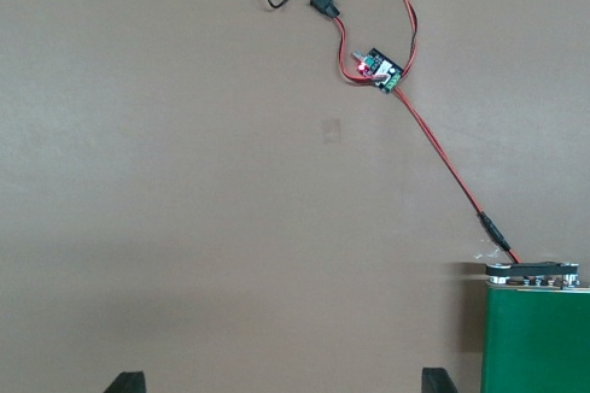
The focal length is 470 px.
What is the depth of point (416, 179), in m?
0.59
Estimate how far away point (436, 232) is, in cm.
59.5
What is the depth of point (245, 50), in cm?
57.6
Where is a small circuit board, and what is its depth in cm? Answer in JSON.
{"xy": [375, 65], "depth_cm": 57.1}
